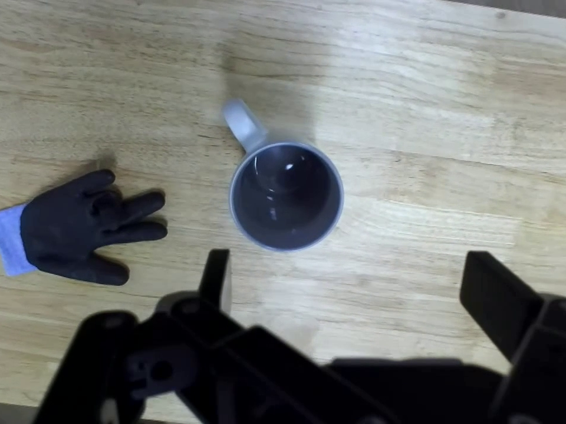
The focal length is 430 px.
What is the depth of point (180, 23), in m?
0.392
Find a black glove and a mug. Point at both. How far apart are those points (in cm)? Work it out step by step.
Black glove: pixel (77, 229), depth ~ 43.9 cm
Mug: pixel (286, 197), depth ~ 41.7 cm
Gap across the image ~ 21.4 cm
Depth gap = 43.9 - 41.7 = 2.2 cm
Straight-line distance = sqrt(gap across the image**2 + depth gap**2) = sqrt(21.4**2 + 2.2**2) = 21.5 cm
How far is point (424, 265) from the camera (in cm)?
47.0
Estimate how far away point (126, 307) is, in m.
0.489
